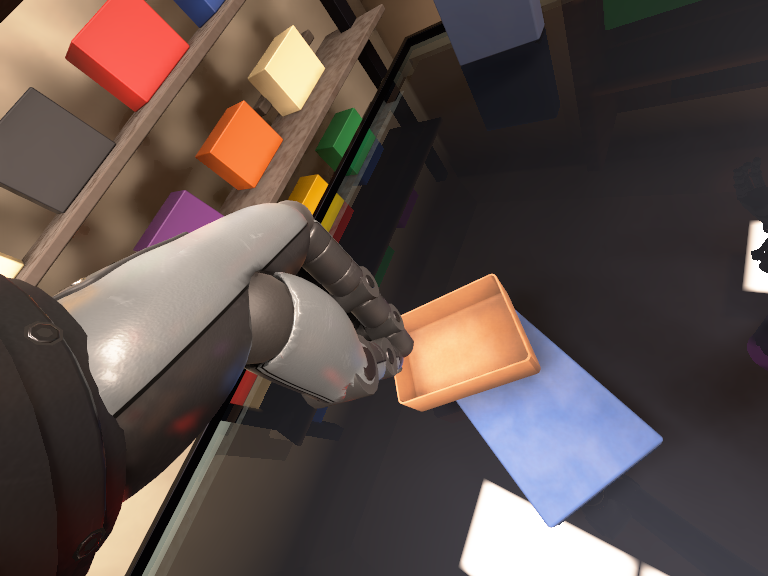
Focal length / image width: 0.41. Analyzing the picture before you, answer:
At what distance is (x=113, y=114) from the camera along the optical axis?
1.580 meters

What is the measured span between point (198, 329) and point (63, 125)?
1410 millimetres

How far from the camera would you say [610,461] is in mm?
347

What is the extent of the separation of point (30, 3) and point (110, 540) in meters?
2.551

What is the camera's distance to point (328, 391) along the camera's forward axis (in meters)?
0.108

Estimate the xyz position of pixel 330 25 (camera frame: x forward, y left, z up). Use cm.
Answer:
(240.6, 38.7, 189.9)

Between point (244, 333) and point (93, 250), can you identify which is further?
point (93, 250)

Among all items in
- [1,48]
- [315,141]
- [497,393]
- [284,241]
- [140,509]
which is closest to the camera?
[284,241]

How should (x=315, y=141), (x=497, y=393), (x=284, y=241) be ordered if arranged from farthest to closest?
(x=315, y=141)
(x=497, y=393)
(x=284, y=241)

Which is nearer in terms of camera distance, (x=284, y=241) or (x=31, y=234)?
(x=284, y=241)

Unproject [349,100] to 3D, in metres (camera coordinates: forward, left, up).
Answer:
(2.621, 0.272, 1.478)

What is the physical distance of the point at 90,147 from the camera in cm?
105.1

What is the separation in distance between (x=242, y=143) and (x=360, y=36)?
2.597 ft

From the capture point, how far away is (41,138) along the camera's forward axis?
0.970 metres

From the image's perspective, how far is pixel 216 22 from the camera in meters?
1.104

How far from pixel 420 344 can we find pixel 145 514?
7.591ft

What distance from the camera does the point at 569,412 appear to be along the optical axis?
386mm

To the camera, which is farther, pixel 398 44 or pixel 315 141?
pixel 398 44

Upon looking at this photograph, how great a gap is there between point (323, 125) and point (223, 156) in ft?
4.333

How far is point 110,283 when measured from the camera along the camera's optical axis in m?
0.064

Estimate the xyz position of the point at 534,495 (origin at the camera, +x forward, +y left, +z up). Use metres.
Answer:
(0.369, -0.167, -0.230)

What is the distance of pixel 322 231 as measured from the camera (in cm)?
13.9

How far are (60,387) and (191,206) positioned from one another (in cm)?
146.5
